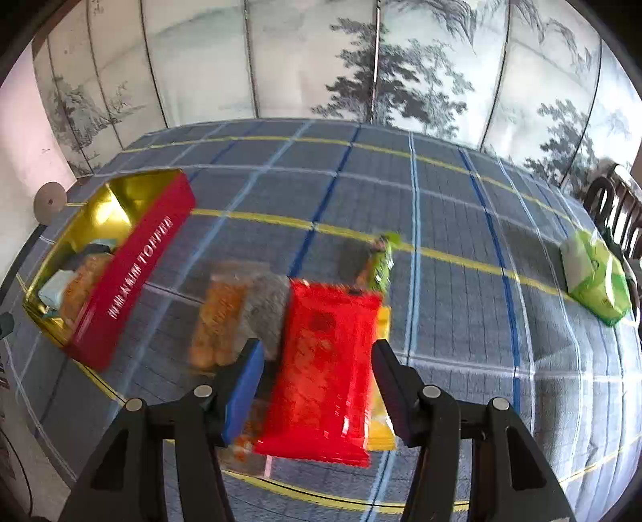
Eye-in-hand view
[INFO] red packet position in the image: (325, 361)
